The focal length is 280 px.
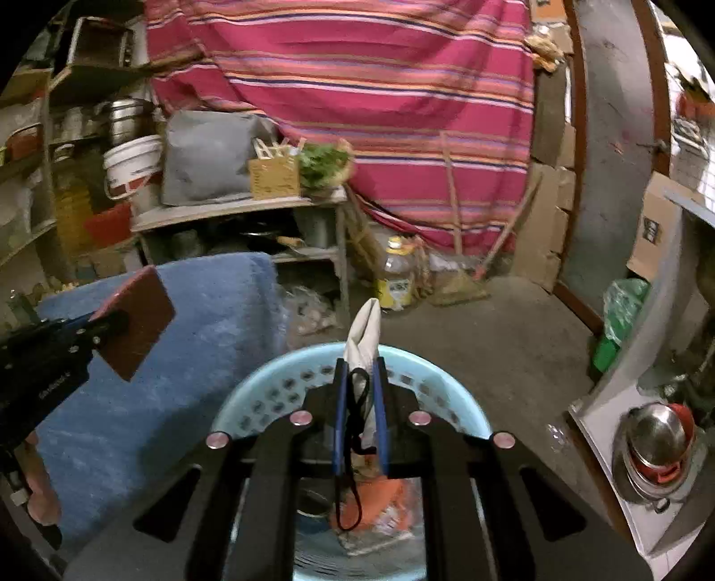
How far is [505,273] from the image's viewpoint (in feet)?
4.868

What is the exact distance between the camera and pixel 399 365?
29.9cm

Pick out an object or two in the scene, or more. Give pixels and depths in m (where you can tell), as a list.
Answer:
- light blue basket (277, 393): 0.281 m
- crumpled white paper (364, 331)

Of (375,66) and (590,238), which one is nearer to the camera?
(375,66)

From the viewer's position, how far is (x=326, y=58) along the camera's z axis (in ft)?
2.734

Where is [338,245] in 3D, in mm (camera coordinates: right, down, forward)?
(-66, -156, 887)

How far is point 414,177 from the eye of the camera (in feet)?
3.922

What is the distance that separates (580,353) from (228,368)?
1.337 m

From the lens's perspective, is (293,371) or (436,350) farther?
(436,350)

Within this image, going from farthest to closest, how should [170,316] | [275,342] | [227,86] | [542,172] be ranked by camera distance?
[542,172] → [227,86] → [275,342] → [170,316]

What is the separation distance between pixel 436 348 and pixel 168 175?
51.00 inches

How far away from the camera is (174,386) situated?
247 millimetres

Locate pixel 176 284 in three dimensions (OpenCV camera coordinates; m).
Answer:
(-0.341, -0.016, 0.434)

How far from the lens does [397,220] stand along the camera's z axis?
50.24 inches

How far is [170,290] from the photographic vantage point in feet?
1.382

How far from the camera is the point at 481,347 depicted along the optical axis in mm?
1025

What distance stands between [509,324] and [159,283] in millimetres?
1295

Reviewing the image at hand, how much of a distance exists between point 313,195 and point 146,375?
0.683 meters
